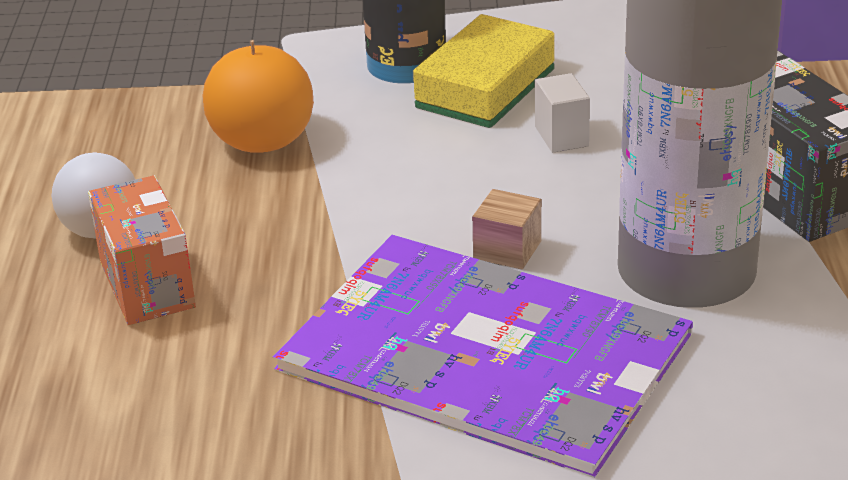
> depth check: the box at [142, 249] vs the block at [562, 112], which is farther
block
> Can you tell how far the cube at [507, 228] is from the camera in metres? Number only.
1.071
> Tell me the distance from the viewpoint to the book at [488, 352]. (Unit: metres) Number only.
1.001
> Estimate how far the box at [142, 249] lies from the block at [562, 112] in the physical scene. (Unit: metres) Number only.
0.323
